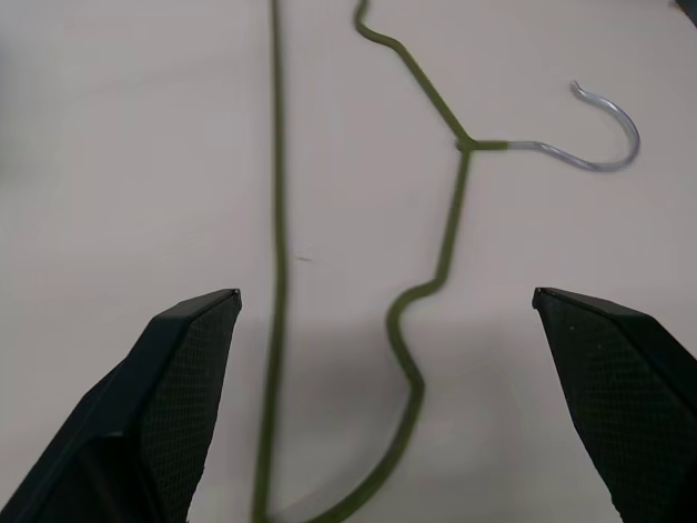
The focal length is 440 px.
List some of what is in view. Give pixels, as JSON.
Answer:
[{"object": "hanger", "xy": [465, 142]}]

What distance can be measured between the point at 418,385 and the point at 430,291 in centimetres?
3.3

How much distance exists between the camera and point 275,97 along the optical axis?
18.9 centimetres

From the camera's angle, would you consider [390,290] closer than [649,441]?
No

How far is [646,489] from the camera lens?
65mm

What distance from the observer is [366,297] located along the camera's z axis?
145 mm

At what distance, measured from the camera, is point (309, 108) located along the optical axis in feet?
0.616

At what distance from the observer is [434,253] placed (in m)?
0.158

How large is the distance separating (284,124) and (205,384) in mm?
129

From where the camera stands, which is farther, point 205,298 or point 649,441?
point 205,298

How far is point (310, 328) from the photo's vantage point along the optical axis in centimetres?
13.8

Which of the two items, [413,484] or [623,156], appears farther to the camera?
[623,156]

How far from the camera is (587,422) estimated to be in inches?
3.15

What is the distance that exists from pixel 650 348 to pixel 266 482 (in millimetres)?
94

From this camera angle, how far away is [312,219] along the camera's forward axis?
6.25 inches

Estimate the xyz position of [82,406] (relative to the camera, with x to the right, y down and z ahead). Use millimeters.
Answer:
(-37, 20, 60)

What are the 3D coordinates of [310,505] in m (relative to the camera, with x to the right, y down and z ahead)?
(-0.010, 0.064, 0.113)

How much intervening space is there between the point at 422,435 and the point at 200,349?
74 millimetres
